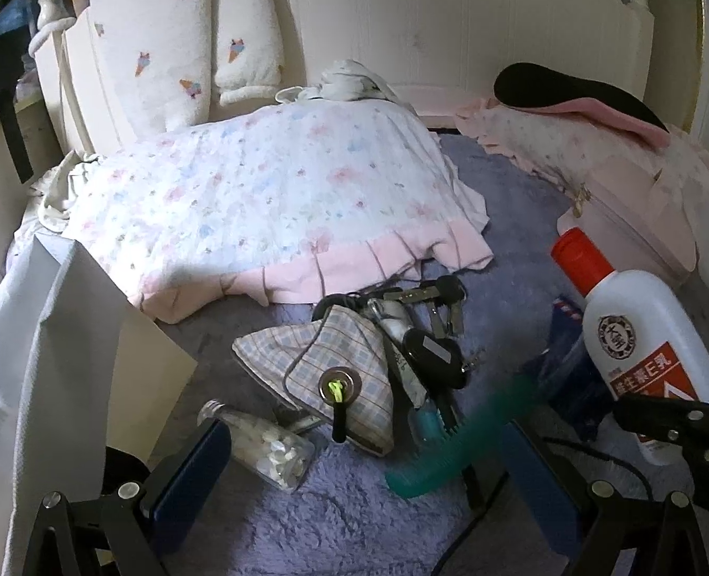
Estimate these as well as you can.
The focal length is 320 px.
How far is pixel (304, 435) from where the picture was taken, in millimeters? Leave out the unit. 208
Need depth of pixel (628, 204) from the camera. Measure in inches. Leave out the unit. 9.2
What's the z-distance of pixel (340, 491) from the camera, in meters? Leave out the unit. 0.178
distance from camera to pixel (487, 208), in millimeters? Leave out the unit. 377
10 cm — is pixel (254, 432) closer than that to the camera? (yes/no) No
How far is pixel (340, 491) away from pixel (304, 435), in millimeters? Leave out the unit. 48
